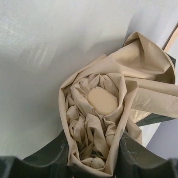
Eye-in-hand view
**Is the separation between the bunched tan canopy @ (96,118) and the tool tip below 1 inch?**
No.

